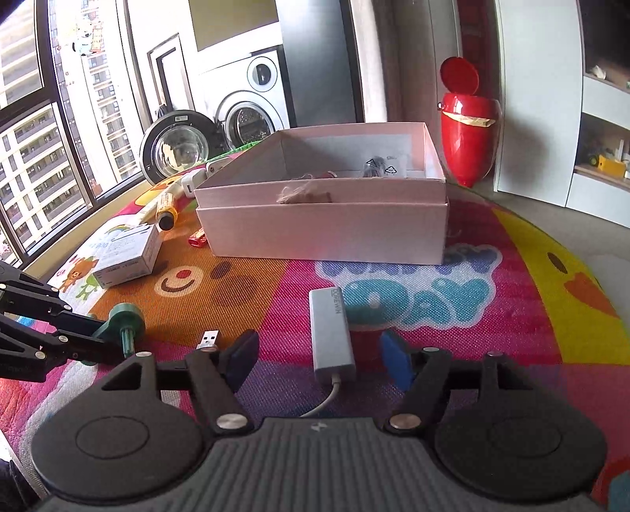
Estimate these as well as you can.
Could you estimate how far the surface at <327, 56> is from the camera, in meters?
1.003
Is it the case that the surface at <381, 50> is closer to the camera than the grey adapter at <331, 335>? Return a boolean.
false
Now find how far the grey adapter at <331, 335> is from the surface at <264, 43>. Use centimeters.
147.3
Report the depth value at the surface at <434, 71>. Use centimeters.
103.3
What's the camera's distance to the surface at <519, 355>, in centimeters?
13.7
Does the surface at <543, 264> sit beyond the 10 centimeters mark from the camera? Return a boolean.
true
